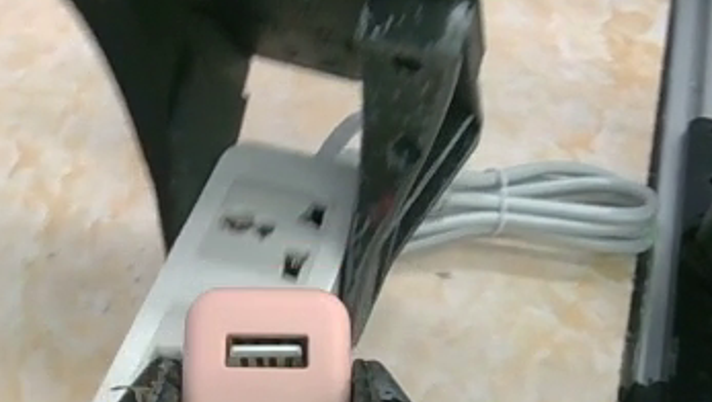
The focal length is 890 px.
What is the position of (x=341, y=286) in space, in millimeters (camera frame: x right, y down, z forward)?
(-5, 24, 252)

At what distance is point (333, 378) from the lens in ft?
0.428

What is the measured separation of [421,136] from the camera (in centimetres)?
21.3

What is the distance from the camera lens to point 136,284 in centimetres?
39.4

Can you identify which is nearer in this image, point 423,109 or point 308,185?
point 423,109

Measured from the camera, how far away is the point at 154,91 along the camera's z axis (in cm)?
23.1

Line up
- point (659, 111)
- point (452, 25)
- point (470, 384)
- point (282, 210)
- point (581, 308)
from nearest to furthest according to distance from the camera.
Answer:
1. point (452, 25)
2. point (282, 210)
3. point (470, 384)
4. point (581, 308)
5. point (659, 111)

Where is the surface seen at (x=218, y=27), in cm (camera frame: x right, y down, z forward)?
(-4.0, -4.9, 25.3)

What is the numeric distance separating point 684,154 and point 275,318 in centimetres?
40.1

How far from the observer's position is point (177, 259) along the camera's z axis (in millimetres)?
248

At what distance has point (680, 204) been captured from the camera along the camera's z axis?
1.512 ft

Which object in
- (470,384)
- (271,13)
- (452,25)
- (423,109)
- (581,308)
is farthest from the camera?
(581,308)

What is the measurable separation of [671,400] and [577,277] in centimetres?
7.5

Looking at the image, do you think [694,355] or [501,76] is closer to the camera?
[694,355]

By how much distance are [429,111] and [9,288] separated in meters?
0.256

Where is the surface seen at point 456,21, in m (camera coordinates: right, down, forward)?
(0.019, -0.035, 0.183)

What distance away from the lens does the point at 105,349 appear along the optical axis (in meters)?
0.369

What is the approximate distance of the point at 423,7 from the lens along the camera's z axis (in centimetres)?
18.5

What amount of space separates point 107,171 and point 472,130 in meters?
0.235

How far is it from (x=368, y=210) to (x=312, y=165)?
0.149 feet

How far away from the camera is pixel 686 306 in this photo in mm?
412

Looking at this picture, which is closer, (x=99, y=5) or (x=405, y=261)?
(x=99, y=5)

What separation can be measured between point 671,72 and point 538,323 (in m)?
0.212
